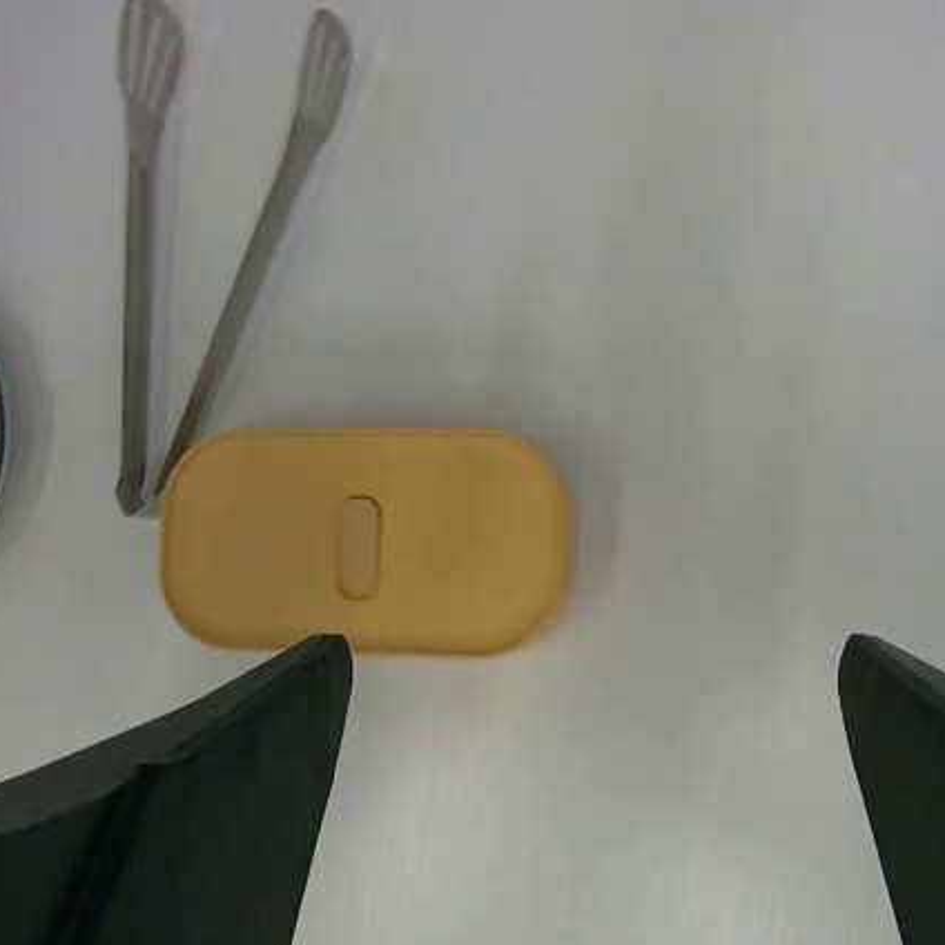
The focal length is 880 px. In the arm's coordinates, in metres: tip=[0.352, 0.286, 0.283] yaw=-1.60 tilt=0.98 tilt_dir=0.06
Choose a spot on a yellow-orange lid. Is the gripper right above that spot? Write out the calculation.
Yellow-orange lid: at (397, 540)
Spot straight below the gripper: (672, 643)
Error right in the picture ≈ -0.117 m
Error up in the picture ≈ 0.046 m
Picture right, in the arm's axes = (cos(yaw), sin(yaw)) = (cos(-1.60), sin(-1.60)) = (-0.029, -1.000)
Picture up, in the arm's axes = (-sin(yaw), cos(yaw)) = (1.000, -0.029)
Move = error right * picture right + error up * picture up = -0.117 * (-0.029, -1.000) + 0.046 * (1.000, -0.029) = (0.049, 0.116) m
New position = tip + move = (0.352, 0.286) + (0.049, 0.116) = (0.401, 0.402) m
Length of the move = sqrt(0.049^2 + 0.116^2) = 0.126 m
Lined up (within 0.02 m)? 0.126 >= 0.02, so no
